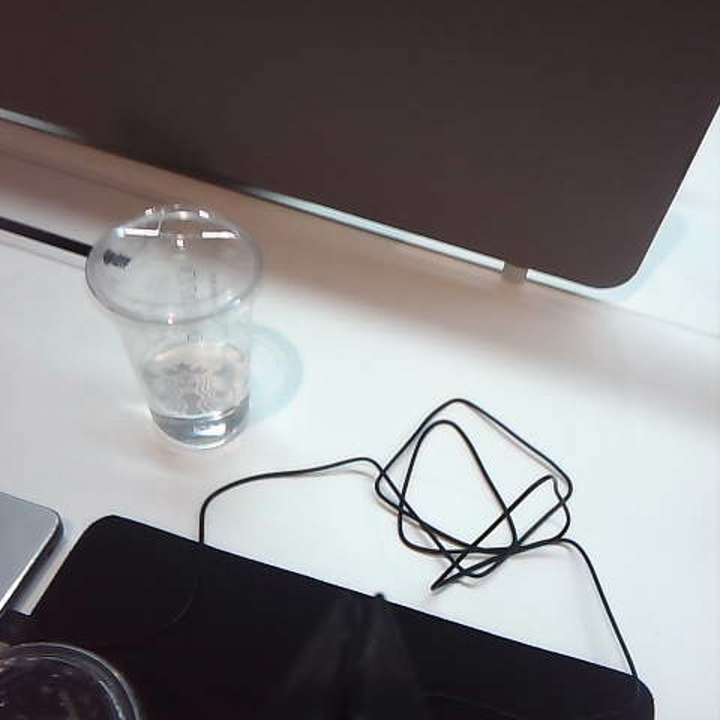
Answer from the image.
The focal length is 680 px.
### What would the cup seen at (174, 270) measure tip to tip (mm)? Return JSON.
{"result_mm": 153}

### How wide is the cup seen at (174, 270) from the gripper's point of view (mm)? Return JSON.
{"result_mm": 83}

